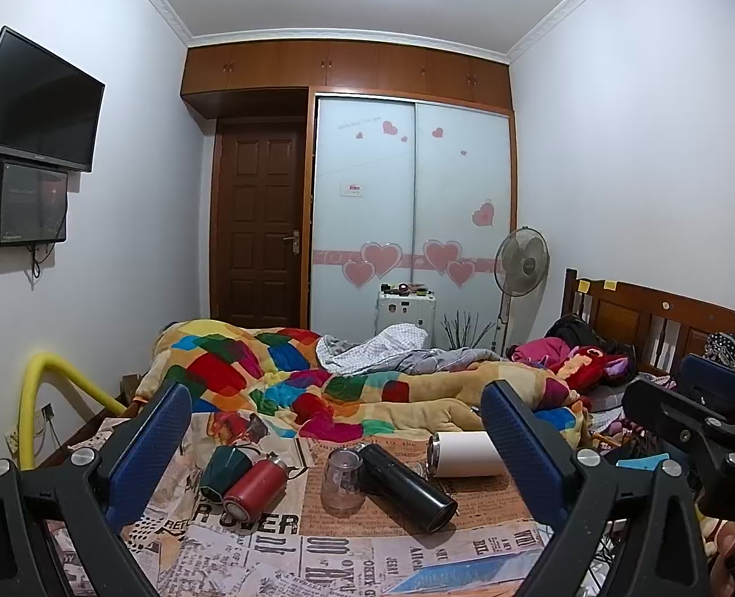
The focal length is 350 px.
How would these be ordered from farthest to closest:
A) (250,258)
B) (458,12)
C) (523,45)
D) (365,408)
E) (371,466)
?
(250,258) > (523,45) > (458,12) > (365,408) > (371,466)

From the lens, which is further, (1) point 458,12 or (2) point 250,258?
(2) point 250,258

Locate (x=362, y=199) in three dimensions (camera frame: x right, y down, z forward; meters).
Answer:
(-0.027, -0.675, 2.306)

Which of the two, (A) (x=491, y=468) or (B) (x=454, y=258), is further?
(B) (x=454, y=258)

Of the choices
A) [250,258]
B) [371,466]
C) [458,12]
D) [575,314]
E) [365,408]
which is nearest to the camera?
[371,466]

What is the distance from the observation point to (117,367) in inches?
59.85

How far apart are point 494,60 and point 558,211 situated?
1.36 m

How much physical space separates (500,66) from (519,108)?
0.42 m

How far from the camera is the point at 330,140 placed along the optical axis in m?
2.21

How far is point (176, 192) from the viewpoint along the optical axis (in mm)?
2237

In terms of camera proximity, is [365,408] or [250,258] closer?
[365,408]

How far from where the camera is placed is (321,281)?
2.38 meters

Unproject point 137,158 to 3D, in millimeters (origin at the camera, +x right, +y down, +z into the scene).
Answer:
(-1336, -818, 1586)

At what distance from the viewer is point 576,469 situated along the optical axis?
6.8 cm

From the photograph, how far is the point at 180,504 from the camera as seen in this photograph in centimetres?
42.3

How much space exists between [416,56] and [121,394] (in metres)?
2.98

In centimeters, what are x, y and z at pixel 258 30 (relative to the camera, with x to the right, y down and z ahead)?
(-75.3, -197.1, 189.7)

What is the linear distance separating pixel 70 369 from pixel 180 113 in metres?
2.00

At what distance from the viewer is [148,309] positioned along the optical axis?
1907 mm

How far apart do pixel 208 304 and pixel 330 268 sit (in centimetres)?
134.6

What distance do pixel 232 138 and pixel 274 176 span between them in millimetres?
546

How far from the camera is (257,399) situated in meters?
0.94

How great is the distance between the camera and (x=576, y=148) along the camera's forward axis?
156.5 centimetres
